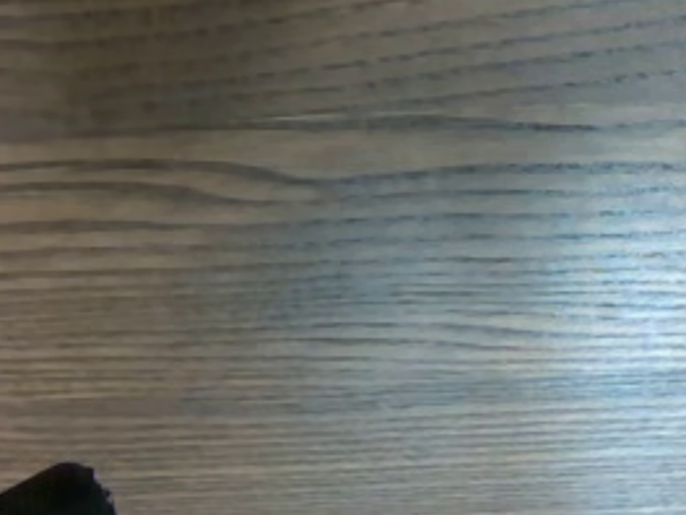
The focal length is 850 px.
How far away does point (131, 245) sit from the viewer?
0.20m

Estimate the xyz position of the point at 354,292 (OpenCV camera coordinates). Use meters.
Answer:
(0.004, 0.008, 0.201)

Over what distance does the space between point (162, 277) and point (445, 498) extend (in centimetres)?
9.8

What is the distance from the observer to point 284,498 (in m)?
0.24

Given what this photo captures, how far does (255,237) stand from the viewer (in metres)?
0.20

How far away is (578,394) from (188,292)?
98 millimetres

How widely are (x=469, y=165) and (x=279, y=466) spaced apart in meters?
0.10

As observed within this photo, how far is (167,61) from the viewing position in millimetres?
176

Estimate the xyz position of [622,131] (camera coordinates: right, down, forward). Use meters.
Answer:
(0.058, -0.026, 0.168)

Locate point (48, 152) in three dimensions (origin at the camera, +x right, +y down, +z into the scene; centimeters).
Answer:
(-6.0, -2.2, 19.1)

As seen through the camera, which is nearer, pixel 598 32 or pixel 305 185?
pixel 598 32

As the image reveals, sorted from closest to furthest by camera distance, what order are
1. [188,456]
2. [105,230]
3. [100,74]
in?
[100,74] < [105,230] < [188,456]

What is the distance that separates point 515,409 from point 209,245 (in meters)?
0.09

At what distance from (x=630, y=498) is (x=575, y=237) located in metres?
0.09

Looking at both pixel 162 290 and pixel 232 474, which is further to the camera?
pixel 232 474

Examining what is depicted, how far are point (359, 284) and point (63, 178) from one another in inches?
2.65

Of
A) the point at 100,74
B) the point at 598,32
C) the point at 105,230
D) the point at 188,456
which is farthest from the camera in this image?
the point at 188,456

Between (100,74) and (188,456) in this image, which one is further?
(188,456)

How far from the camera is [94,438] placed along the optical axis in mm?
239

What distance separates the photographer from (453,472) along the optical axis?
0.23 m

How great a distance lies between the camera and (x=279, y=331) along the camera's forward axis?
211 millimetres

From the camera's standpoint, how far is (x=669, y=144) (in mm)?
168

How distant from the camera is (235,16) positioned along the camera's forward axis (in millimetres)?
168
